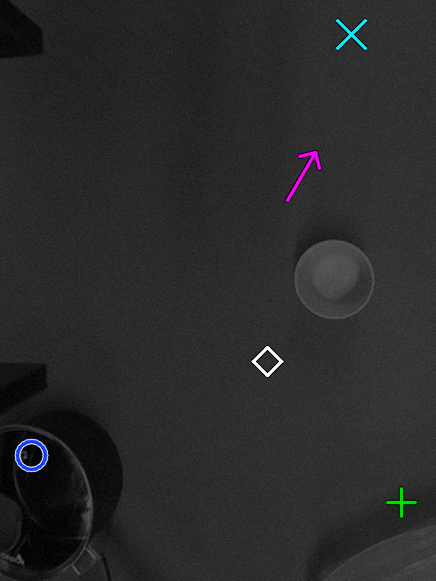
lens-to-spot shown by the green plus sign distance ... 22.6 inches
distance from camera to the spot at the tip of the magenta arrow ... 22.9 inches
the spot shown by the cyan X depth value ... 22.2 inches
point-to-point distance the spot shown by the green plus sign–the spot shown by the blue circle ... 16.0 inches
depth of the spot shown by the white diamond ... 23.9 inches
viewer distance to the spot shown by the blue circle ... 23.4 inches
